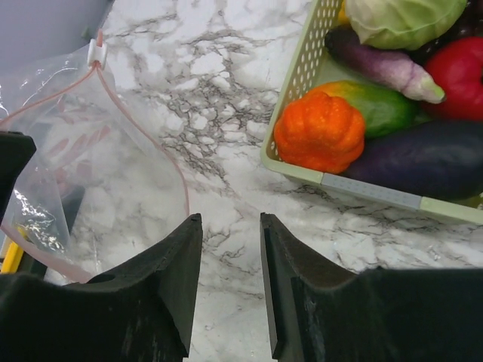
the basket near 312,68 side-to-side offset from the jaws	right 9.0 cm
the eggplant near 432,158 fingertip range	19.7 cm
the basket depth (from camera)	35.3 cm
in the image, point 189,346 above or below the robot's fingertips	below
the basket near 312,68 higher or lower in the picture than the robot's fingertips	higher
